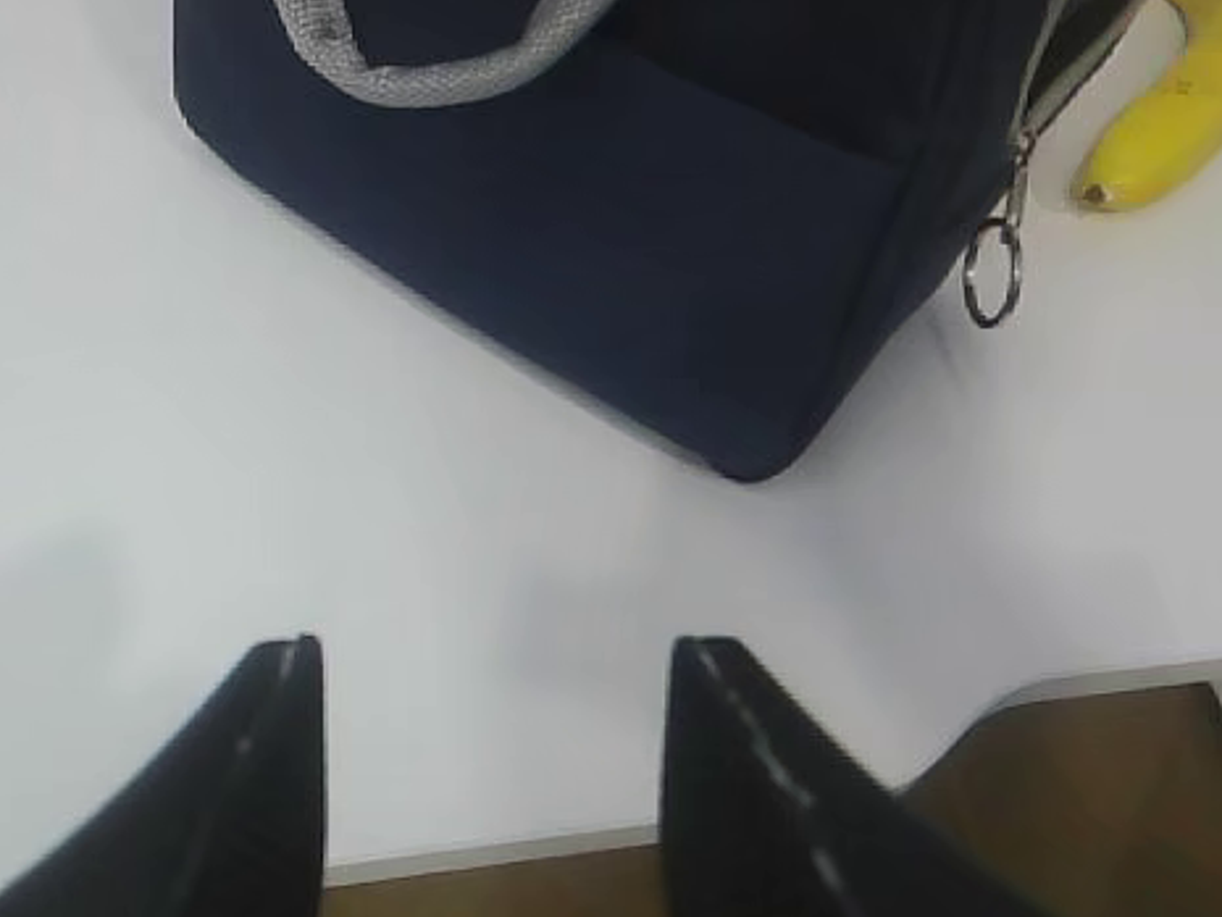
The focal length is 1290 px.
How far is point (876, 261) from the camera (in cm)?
27.8
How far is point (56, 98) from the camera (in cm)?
40.3
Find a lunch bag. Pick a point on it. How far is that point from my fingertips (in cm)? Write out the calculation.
Where the fingertips would meet: at (497, 731), depth ≈ 12.0 cm
Lunch bag: at (684, 93), depth ≈ 27.2 cm
Forward = object depth − fingertip depth = 27.2 − 12.0 = 15.2 cm
Right of the fingertips ≈ 4.2 cm
Down from the fingertips ≈ -9.4 cm
Total distance = √(forward² + right² + down²) = √(15.2² + 4.2² + (-9.4)²) = 18.4 cm
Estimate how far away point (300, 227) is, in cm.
38.1
